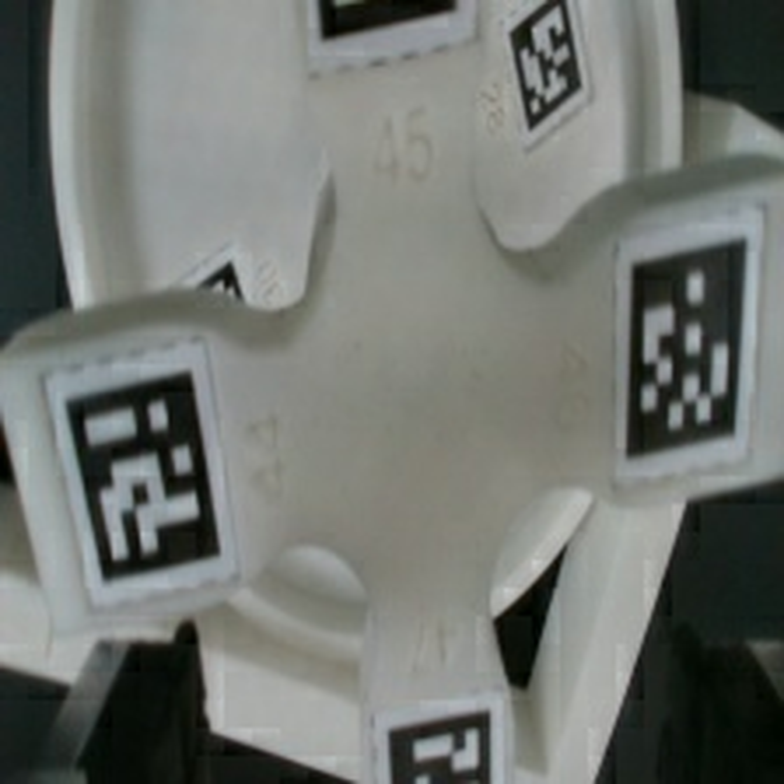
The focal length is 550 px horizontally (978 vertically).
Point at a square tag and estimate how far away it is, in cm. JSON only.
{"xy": [138, 435], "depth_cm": 8.8}
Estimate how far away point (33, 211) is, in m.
0.185
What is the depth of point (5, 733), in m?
0.227
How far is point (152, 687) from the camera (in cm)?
7.1
